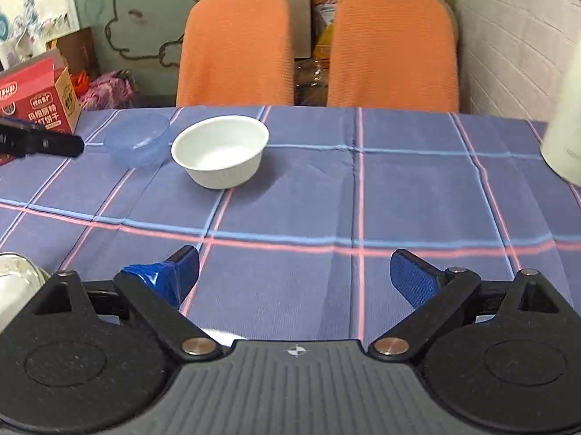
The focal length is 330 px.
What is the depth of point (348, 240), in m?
0.31
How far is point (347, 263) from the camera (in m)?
0.29
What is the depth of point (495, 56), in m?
0.82
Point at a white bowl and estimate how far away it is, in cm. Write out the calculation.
Position in the image: (219, 151)
Opposite edges: (177, 163), (267, 141)
Size in the image = sqrt((267 - 177)^2 + (163 - 141)^2) = 93 px
Real size ≈ 10.9 cm
Distance = focal length * real size / size in the image = 330 * 10.9 / 93 = 38.7 cm
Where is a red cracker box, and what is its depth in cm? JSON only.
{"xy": [35, 91], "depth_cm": 44.1}
